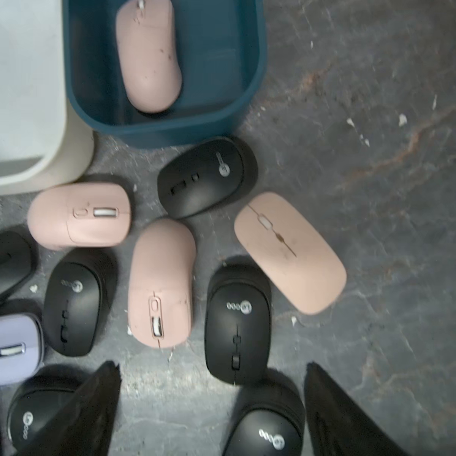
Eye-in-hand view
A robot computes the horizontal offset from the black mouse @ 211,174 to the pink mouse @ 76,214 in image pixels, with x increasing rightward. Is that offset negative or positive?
negative
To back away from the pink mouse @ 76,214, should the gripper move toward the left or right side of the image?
right
